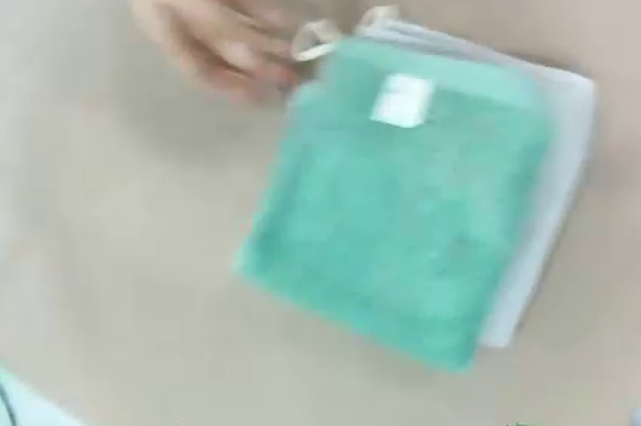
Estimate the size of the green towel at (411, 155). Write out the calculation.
Actual span ≈ 18.0 cm
Opposite edges: (355, 327), (444, 57)
Apparent span = √((444 - 355)² + (327 - 57)²) = 284 px
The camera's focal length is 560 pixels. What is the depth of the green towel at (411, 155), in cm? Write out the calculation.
Distance = focal length · actual span / apparent span = 560 · 18.0 / 284 = 35.5 cm
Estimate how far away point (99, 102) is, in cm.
48.4
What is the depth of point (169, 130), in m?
0.458
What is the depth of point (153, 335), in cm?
49.1
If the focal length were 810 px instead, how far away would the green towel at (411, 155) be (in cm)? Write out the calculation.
Distance = focal length · actual span / apparent span = 810 · 18.0 / 284 = 51.3 cm
